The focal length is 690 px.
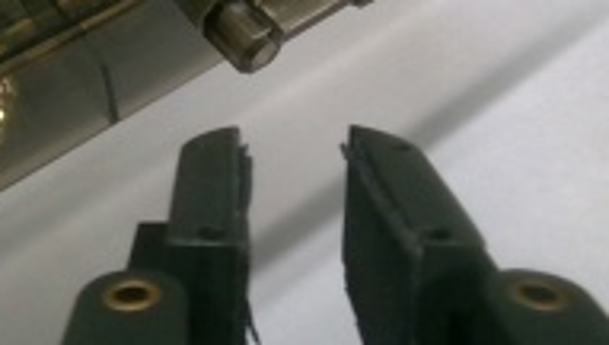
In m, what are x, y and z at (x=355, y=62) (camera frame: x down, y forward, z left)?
(-0.034, 0.218, -0.015)

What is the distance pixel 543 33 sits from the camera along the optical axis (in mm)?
233

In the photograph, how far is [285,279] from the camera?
0.591 feet

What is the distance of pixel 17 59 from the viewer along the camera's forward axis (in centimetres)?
8.6

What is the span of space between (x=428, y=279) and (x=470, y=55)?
161 millimetres

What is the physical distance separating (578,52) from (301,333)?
0.130 metres

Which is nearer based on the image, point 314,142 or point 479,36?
point 314,142

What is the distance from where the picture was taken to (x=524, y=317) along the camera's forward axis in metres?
0.069

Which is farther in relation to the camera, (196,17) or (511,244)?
(511,244)

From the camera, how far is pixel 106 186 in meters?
0.187

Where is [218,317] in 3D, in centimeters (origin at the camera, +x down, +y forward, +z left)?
(1.7, 8.0, 1.0)

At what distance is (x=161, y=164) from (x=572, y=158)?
118 millimetres

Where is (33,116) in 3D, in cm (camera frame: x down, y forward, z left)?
(-0.8, 10.0, 4.1)

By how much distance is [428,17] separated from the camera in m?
0.231

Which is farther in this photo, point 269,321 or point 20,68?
point 269,321

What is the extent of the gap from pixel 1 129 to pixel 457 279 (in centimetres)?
6.6

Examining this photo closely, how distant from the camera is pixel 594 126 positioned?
21.6 centimetres

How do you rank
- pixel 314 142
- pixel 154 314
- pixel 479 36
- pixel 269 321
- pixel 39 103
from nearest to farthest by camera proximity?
pixel 154 314 < pixel 39 103 < pixel 269 321 < pixel 314 142 < pixel 479 36

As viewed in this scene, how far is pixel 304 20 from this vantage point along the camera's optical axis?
11.6 cm

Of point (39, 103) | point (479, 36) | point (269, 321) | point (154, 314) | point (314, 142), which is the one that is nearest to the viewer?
point (154, 314)

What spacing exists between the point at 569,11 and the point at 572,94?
1.37 inches

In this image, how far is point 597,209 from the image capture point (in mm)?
202

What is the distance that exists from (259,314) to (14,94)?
0.324 ft
